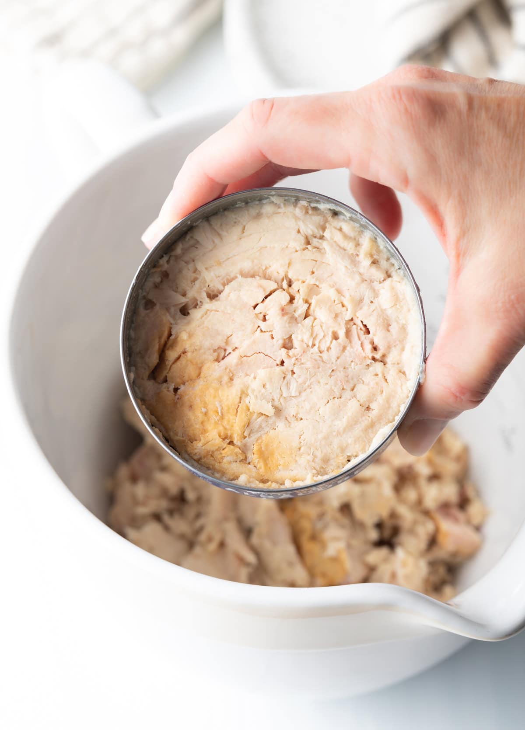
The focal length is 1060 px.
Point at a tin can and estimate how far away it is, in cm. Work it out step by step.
Pixel: (171, 242)
Edge pixels: (236, 194), (293, 494)
Size in pixels = sqrt((293 - 236)**2 + (494 - 194)**2) = 305 px
Real size ~ 8.4 cm
Depth = focal length * real size / size in pixels = 1060 * 8.4 / 305 = 29.2 cm
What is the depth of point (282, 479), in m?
0.278
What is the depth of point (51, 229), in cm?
32.9
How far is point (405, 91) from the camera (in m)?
0.284
